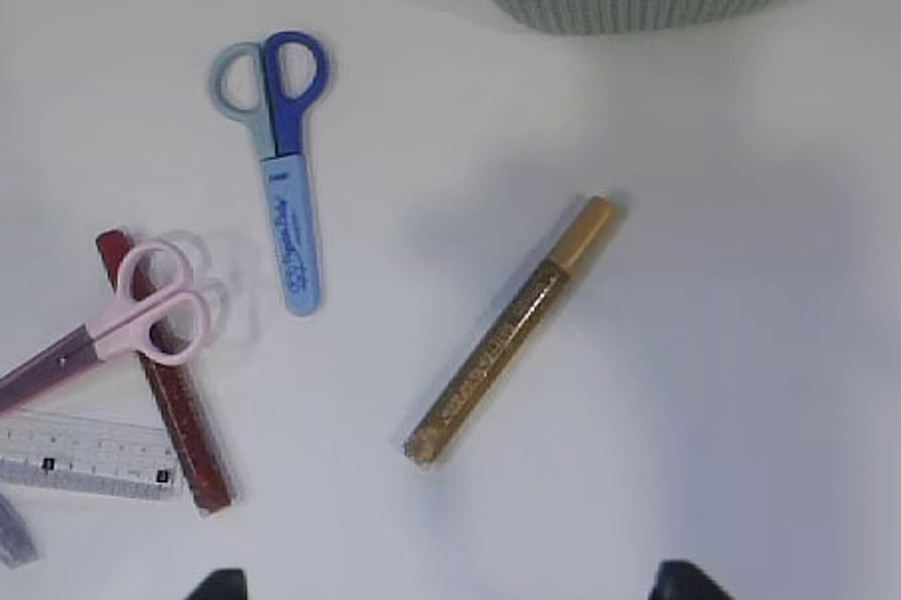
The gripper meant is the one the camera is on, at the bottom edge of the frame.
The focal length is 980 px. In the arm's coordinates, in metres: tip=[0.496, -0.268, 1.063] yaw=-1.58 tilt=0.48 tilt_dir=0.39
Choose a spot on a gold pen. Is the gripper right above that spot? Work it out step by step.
Gold pen: at (525, 311)
Going straight down, the gripper lands at: (564, 459)
Gap right in the picture ≈ -0.015 m
Gap up in the picture ≈ 0.060 m
Picture right, in the arm's axes = (cos(yaw), sin(yaw)) = (cos(-1.58), sin(-1.58)) = (-0.009, -1.000)
Picture up, in the arm's axes = (-sin(yaw), cos(yaw)) = (1.000, -0.009)
Move = gap right × picture right + gap up × picture up = -0.015 × (-0.009, -1.000) + 0.060 × (1.000, -0.009) = (0.060, 0.014) m
Goal = tip + move = (0.496, -0.268) + (0.060, 0.014) = (0.556, -0.254) m
Distance to move = √(0.060² + 0.014²) = 0.062 m
Lined up (within 0.02 m)? 0.062 ≥ 0.02, so no
